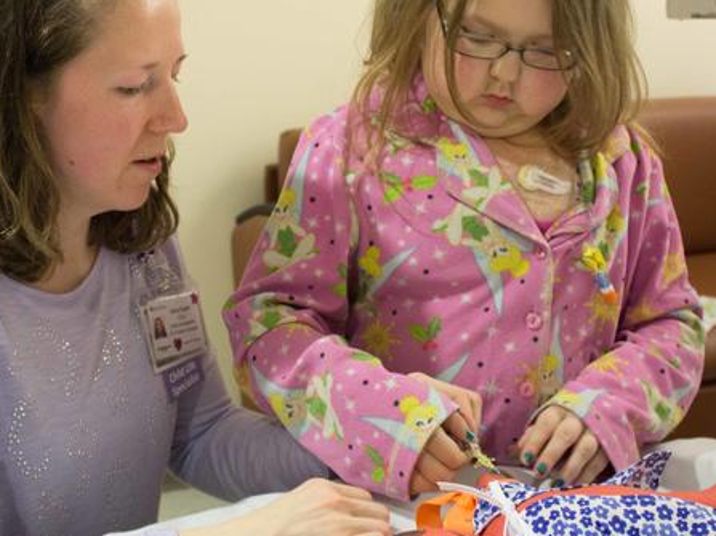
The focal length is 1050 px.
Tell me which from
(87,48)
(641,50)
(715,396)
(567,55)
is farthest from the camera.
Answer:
(641,50)

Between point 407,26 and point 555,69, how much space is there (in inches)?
7.3

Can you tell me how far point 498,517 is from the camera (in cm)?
94

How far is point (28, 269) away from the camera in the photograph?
108 cm

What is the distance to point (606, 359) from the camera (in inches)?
49.5

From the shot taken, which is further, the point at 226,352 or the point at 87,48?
the point at 226,352

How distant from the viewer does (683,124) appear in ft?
11.4

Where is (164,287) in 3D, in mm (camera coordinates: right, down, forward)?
(-234, 23, 1266)

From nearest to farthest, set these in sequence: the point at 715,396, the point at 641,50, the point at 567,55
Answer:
the point at 567,55 → the point at 715,396 → the point at 641,50

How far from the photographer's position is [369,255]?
1275 mm

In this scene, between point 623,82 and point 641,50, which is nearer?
point 623,82

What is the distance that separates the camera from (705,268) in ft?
11.0

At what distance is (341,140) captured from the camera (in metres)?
1.30

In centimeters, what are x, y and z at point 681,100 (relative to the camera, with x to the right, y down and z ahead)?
(109, -57, 358)

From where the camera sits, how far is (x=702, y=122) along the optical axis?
3.49m

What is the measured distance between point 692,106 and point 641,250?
2.35 meters

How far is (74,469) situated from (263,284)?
1.01 ft

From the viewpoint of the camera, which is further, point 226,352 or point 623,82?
point 226,352

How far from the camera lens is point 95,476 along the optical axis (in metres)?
1.15

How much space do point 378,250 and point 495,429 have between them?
26 cm

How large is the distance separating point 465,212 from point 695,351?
0.35 meters

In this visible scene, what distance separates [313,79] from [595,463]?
7.35 feet

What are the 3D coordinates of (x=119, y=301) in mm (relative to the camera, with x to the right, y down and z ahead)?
(-272, 38, 1194)
